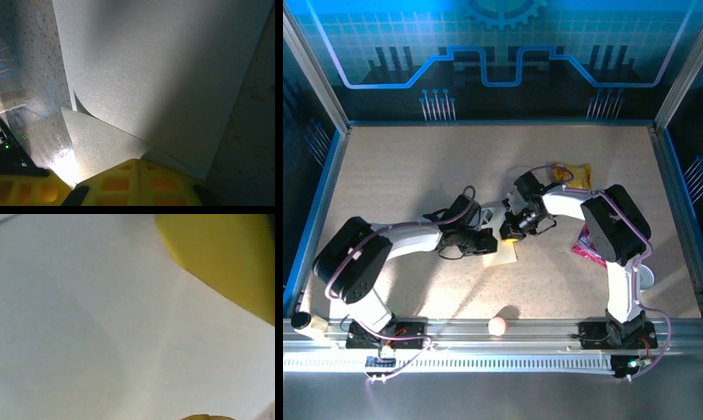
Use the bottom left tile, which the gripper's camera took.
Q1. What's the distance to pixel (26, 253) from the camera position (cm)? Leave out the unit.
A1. 8.5

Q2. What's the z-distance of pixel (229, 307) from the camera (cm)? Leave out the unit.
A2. 11.8

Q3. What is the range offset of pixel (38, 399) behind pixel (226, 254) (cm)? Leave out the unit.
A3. 2.0

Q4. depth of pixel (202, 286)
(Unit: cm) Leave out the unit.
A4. 11.0

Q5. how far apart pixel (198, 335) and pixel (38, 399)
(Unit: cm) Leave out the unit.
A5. 4.6

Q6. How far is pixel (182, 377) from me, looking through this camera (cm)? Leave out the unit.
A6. 11.6

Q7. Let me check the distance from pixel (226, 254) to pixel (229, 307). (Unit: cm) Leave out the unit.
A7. 4.4

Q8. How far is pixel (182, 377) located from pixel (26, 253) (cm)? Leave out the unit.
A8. 5.6

